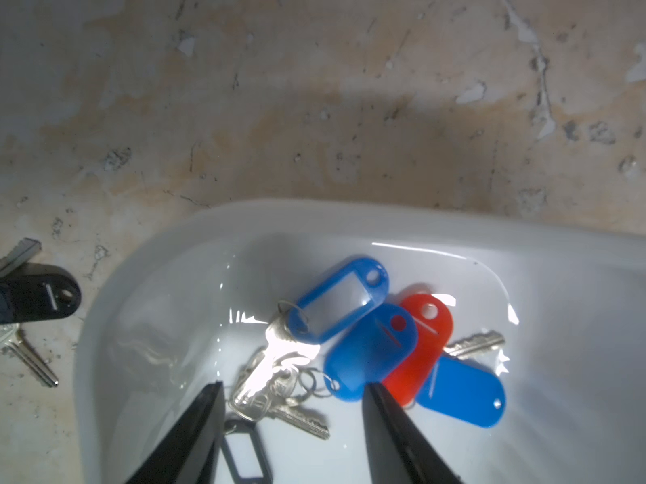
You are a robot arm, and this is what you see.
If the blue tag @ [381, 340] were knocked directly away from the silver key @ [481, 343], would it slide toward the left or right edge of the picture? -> left
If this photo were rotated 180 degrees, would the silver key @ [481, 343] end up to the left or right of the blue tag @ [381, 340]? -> left
